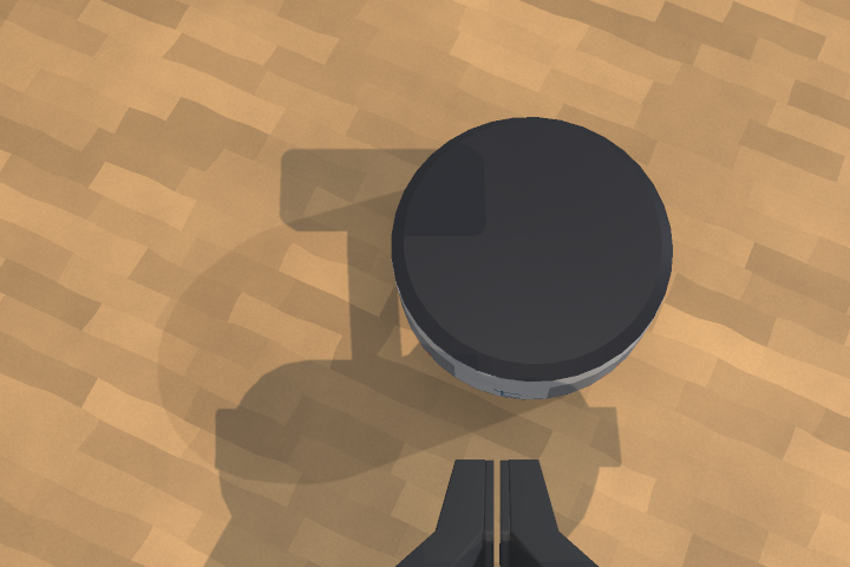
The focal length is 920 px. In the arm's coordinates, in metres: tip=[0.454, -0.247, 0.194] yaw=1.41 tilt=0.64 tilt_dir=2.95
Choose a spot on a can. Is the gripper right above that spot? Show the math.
Can: pixel (530, 256)
Going straight down, the gripper lands at: (488, 546)
Gap right in the image ~ 0.012 m
Gap up in the image ~ 0.081 m
Image right, in the arm's axes = (cos(yaw), sin(yaw)) = (cos(1.41), sin(1.41)) = (0.160, 0.987)
Image up, in the arm's axes = (-sin(yaw), cos(yaw)) = (-0.987, 0.160)
Move = gap right * image right + gap up * image up = 0.012 * (0.160, 0.987) + 0.081 * (-0.987, 0.160) = (-0.078, 0.025) m
New position = tip + move = (0.454, -0.247) + (-0.078, 0.025) = (0.376, -0.222) m
Distance to move = sqrt((-0.078)**2 + 0.025**2) = 0.082 m
Lined up (within 0.02 m)? 0.082 >= 0.02, so no
